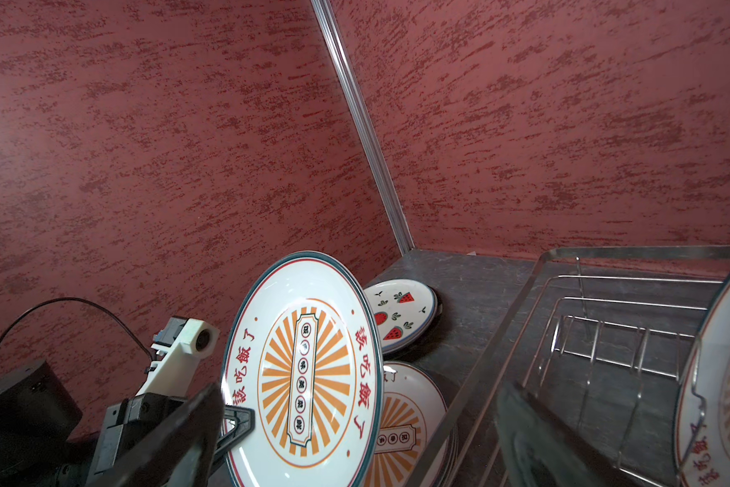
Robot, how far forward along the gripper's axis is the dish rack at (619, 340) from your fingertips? 0.191 m.
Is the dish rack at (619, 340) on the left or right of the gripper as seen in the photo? Right.
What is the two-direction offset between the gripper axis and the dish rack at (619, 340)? 0.330 m right / 0.173 m down.
